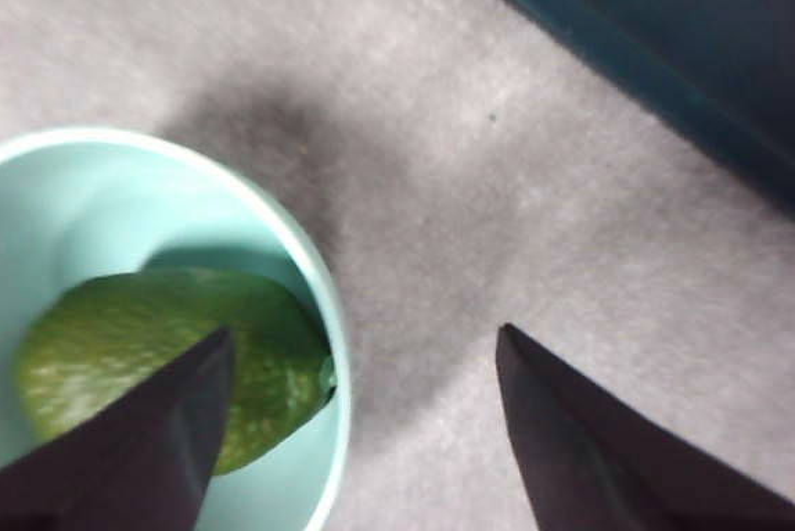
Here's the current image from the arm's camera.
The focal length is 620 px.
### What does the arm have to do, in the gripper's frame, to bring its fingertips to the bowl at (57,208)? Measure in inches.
left: 3.5 in; up: 0.2 in; forward: 2.4 in

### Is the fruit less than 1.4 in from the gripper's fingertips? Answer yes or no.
no

